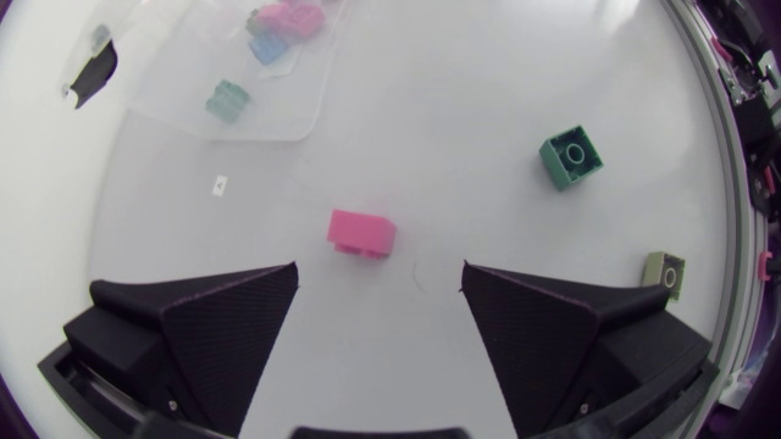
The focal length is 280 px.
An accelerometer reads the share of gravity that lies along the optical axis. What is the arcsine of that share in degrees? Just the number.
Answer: 75
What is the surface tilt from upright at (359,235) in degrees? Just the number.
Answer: 87
